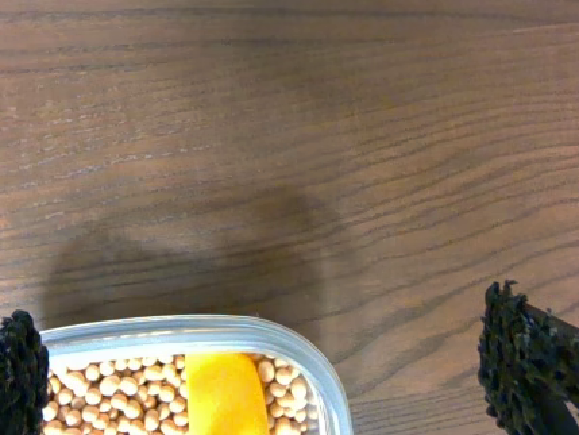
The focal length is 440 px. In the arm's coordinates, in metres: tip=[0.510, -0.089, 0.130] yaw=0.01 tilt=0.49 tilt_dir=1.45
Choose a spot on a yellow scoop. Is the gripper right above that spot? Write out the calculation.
Yellow scoop: at (224, 388)
Going straight down, the gripper lands at: (233, 269)
Error right in the image ≈ -0.004 m
Error up in the image ≈ -0.038 m
Image right, in the arm's axes = (cos(yaw), sin(yaw)) = (cos(0.01), sin(0.01)) = (1.000, 0.010)
Image up, in the arm's axes = (-sin(yaw), cos(yaw)) = (-0.010, 1.000)
Move = error right · image right + error up · image up = -0.004 · (1.000, 0.010) + (-0.038) · (-0.010, 1.000) = (-0.004, -0.038) m
New position = tip + move = (0.510, -0.089) + (-0.004, -0.038) = (0.506, -0.127) m
Length of the move = √((-0.004)² + (-0.038)²) = 0.038 m
Lined up (within 0.02 m)? 0.038 ≥ 0.02, so no
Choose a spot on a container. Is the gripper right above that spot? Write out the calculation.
Container: at (177, 334)
Going straight down, the gripper lands at: (233, 269)
Error right in the image ≈ -0.022 m
Error up in the image ≈ -0.015 m
Image right, in the arm's axes = (cos(yaw), sin(yaw)) = (cos(0.01), sin(0.01)) = (1.000, 0.010)
Image up, in the arm's axes = (-sin(yaw), cos(yaw)) = (-0.010, 1.000)
Move = error right · image right + error up · image up = -0.022 · (1.000, 0.010) + (-0.015) · (-0.010, 1.000) = (-0.022, -0.015) m
New position = tip + move = (0.510, -0.089) + (-0.022, -0.015) = (0.488, -0.104) m
Length of the move = √((-0.022)² + (-0.015)²) = 0.027 m
Lined up (within 0.02 m)? 0.027 ≥ 0.02, so no
